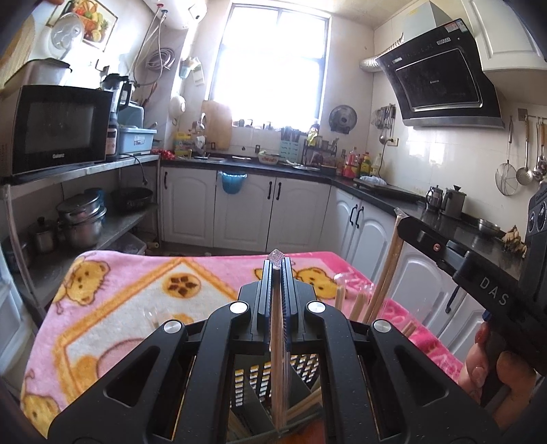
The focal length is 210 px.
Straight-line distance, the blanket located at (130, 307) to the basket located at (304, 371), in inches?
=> 13.2 inches.
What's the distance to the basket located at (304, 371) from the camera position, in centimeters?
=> 19.3 centimeters.
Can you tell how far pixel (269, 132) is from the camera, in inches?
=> 73.5 inches.
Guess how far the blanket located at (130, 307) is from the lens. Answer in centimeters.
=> 31.3 centimeters.
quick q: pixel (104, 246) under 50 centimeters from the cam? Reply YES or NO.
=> NO.
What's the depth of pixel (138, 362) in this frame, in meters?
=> 0.046 meters.
